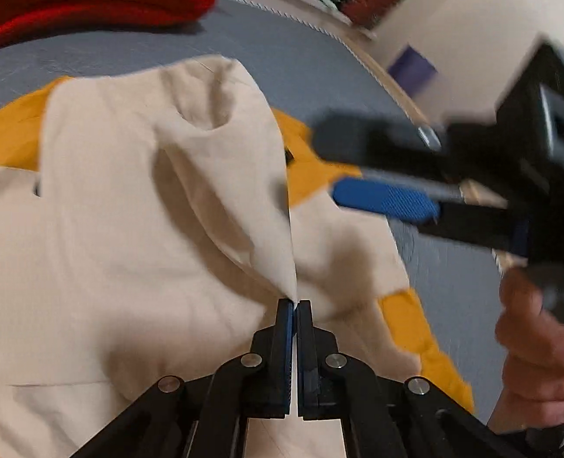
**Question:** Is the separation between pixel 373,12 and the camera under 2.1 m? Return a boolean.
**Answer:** true

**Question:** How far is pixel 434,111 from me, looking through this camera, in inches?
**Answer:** 45.1 in

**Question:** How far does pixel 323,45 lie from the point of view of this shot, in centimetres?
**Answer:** 91.0 cm

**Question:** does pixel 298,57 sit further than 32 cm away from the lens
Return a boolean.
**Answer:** true

